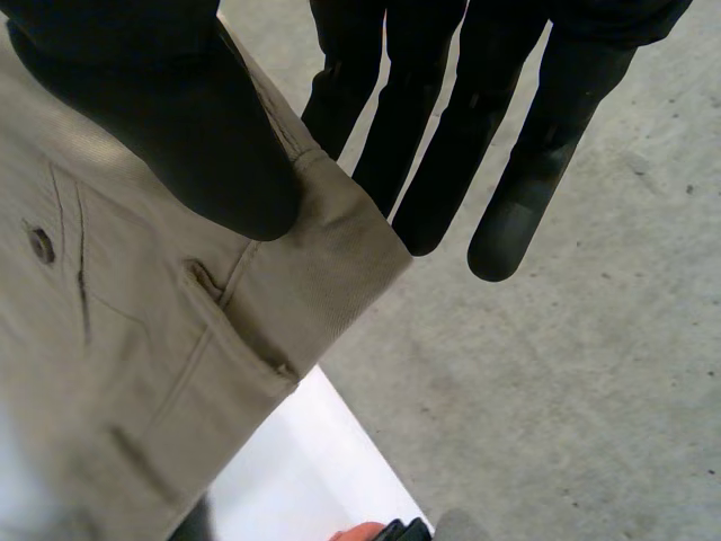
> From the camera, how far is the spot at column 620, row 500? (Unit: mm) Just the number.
624
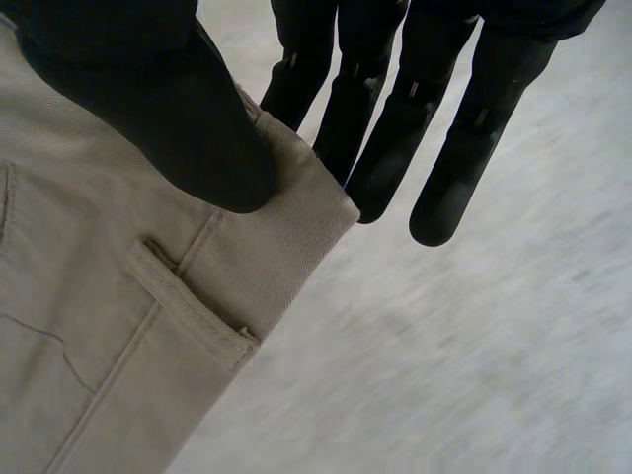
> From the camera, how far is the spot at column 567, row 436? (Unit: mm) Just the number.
518
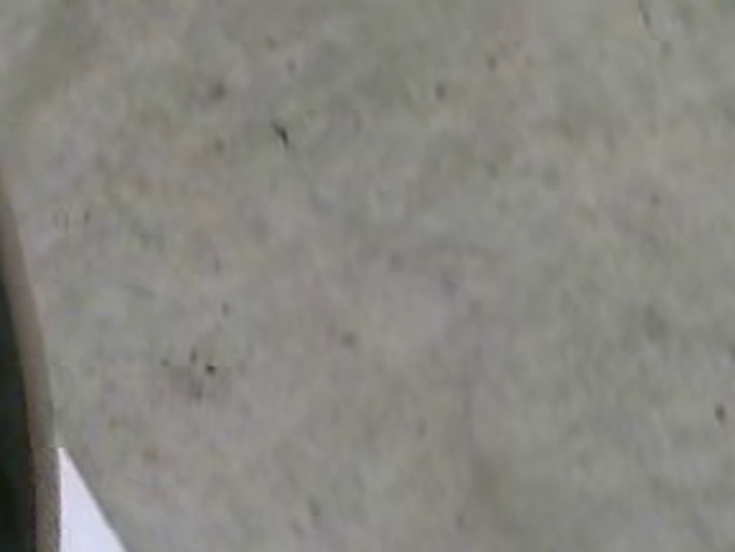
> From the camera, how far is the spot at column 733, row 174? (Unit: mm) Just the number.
459
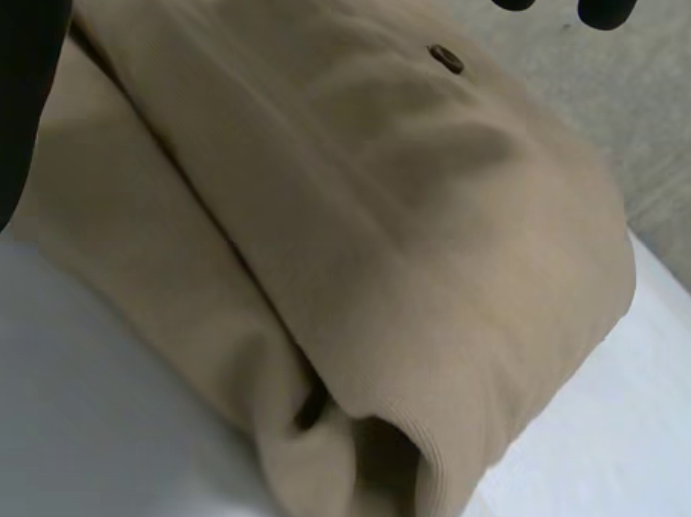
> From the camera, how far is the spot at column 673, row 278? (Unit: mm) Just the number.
612
